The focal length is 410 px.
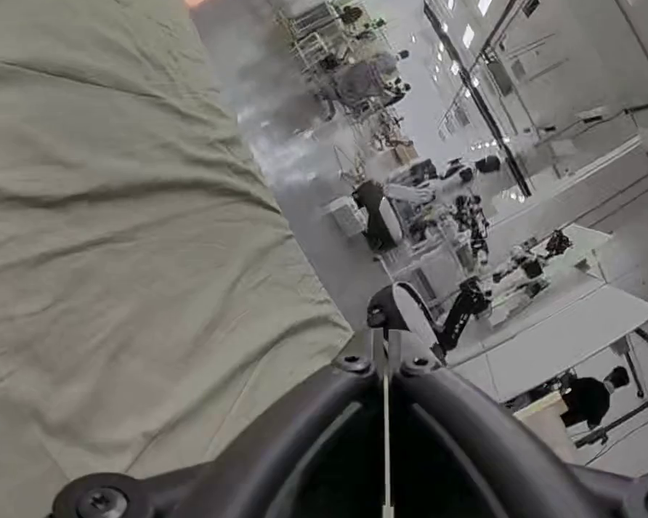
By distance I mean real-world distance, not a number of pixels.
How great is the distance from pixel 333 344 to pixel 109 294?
563mm

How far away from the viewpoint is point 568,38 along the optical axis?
5.925m

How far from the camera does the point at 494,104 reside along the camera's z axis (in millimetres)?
7344

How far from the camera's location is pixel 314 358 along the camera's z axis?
2.587ft

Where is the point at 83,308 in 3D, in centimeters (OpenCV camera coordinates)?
(-23.8, 6.0, 37.3)

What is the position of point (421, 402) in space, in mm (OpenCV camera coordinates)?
(20, 32, 87)

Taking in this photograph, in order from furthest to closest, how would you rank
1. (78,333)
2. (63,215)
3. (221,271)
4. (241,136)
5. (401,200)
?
(401,200) > (241,136) > (221,271) > (63,215) > (78,333)

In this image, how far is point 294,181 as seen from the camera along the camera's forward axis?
2.967m

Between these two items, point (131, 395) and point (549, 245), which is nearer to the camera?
point (131, 395)

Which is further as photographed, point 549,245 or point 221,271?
point 549,245

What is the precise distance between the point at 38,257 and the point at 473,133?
314.06 inches

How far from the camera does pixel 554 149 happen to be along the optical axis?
21.812 feet

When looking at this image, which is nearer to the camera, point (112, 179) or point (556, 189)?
point (112, 179)

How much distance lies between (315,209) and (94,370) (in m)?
2.841

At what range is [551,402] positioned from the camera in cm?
100.7

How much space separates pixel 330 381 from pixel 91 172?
0.465 metres

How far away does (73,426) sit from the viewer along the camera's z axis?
0.307 meters

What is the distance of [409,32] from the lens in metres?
7.316

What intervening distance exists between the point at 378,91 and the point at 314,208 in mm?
2506

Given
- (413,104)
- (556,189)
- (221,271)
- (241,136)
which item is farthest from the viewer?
(413,104)

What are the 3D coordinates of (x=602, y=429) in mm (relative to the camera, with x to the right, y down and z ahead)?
(939, 673, 1193)

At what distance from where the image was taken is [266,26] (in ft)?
14.649

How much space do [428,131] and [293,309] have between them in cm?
740.9
